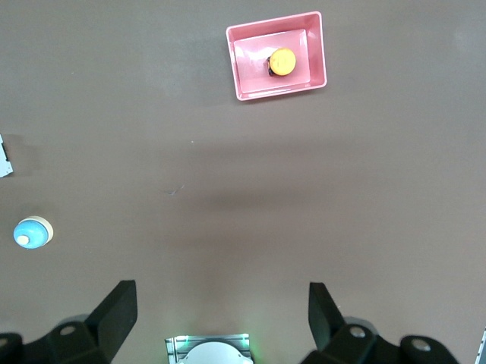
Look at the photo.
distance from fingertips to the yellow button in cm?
37.6 cm

